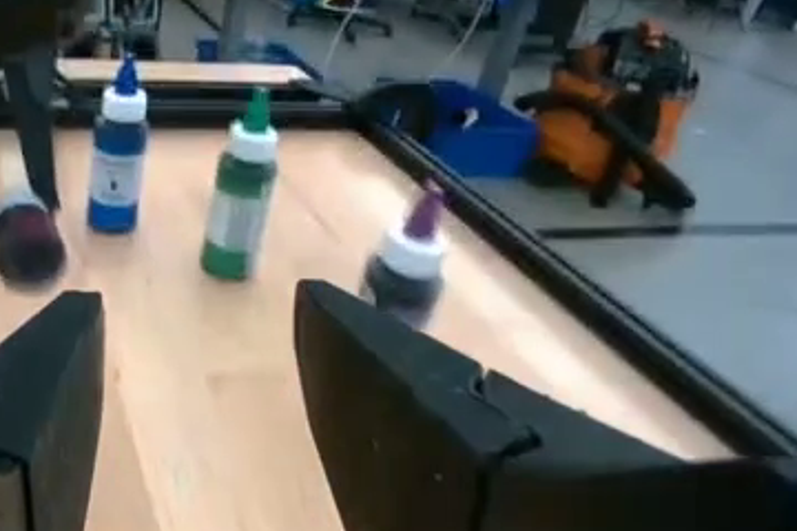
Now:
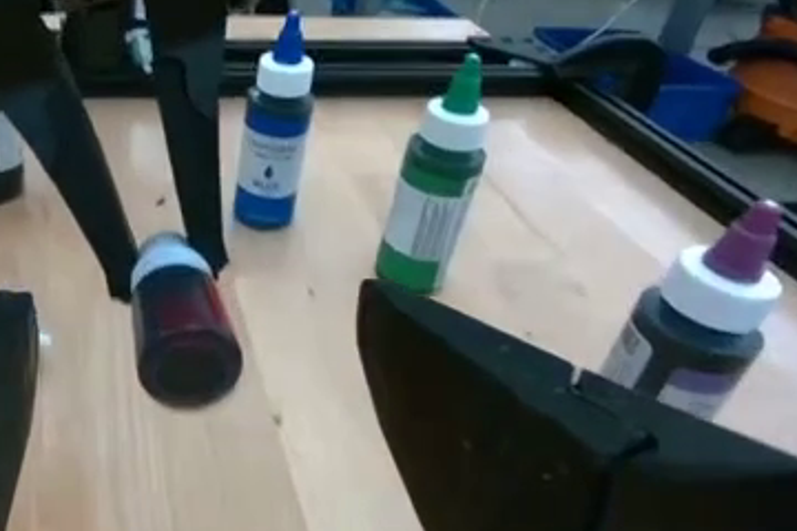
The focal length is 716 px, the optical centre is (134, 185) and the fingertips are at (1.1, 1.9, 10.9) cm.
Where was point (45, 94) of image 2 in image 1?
out of view
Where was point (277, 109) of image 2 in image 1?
[119, 133]
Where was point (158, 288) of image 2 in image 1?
[9, 219]
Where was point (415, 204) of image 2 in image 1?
[225, 206]
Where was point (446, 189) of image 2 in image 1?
[248, 193]
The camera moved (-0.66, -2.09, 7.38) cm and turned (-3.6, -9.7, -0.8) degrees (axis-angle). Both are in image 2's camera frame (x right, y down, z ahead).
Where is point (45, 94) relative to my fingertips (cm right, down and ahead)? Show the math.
Same point in image 1: out of view, so can't triangulate
Estimated depth ≈ 15.5 cm
Right of the camera = (x - centre x) × depth / focal length = (45 - 134) × 15.5 / 716 = -1.9 cm
Down from the camera = (y - centre y) × depth / focal length = (94 - 185) × 15.5 / 716 = -2.0 cm
Offset = (right, down, depth) - fingertips = (-1.9, -2.0, 15.5) - (1.1, 1.9, 10.9) = (-3.0, -3.9, 4.6) cm
Would the fingertips close on that exact spot? no
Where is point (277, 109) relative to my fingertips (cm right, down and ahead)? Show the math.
Same point in image 1: (119, 133)
Lens distortion: small
With the camera's turn undone = (119, 133) rotated by (3.6, 9.7, 0.8) degrees = (242, 87)
Disparity in x = 242 - 277 = -35 px
Pixels from centre = 242 - 134 = 108 px
Depth = (focal length × move right - pixels from centre × move ahead) / disparity = (716 × (-0.66) - 108 × 7.38) / (-35) = (-472.56 - 797.04) / (-35) = -1269.6 / (-35) = 36.3 cm
Right of the camera = (x - centre x) × depth / focal length = (277 - 134) × 36.3 / 716 = 7.2 cm
Down from the camera = (y - centre y) × depth / focal length = (109 - 185) × 36.3 / 716 = -3.9 cm
Offset = (right, down, depth) - fingertips = (7.2, -3.9, 36.3) - (1.1, 1.9, 10.9) = (6.1, -5.8, 25.4) cm
Would the fingertips close on that exact spot? no
